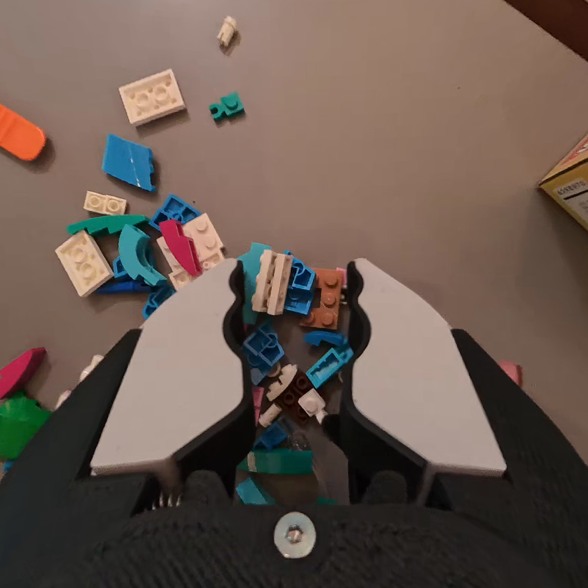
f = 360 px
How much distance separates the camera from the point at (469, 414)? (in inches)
2.8 in
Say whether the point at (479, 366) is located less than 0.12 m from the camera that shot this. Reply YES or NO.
YES
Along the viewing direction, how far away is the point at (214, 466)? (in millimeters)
71 mm
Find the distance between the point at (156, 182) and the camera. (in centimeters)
15.6 cm
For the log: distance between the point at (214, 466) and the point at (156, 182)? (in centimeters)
12.6 cm
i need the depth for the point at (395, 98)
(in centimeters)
15.1 cm
